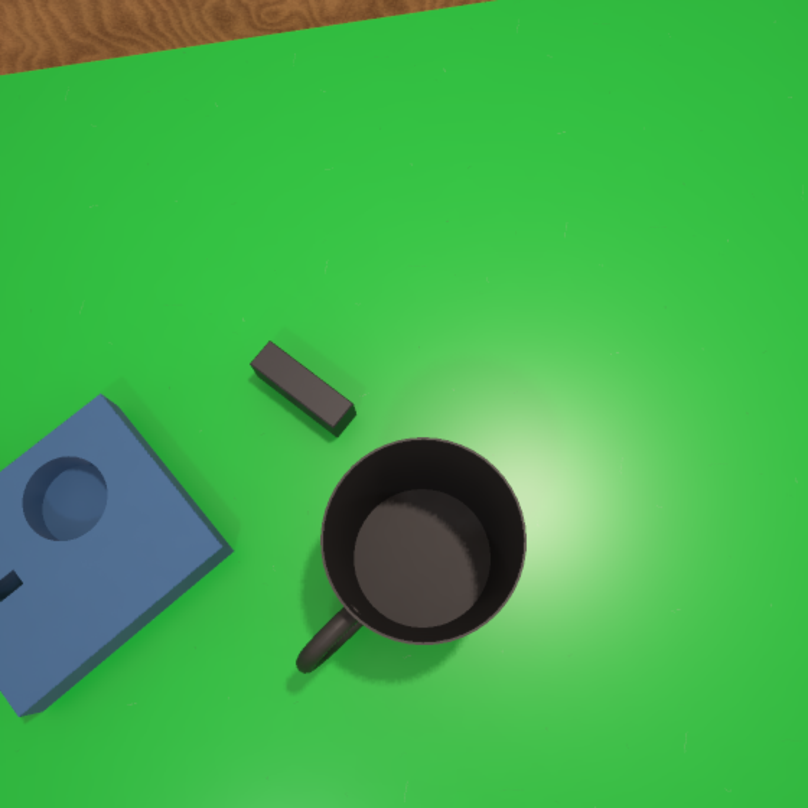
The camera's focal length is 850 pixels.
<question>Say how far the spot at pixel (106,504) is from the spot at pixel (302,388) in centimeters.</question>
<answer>14.0</answer>
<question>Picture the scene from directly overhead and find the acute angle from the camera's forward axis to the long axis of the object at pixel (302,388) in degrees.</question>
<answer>49</answer>
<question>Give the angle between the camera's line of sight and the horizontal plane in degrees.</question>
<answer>75</answer>
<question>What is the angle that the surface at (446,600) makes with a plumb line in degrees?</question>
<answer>90</answer>
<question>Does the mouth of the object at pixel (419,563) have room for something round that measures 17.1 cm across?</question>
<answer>nope</answer>
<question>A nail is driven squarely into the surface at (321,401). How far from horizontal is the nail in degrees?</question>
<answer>90</answer>
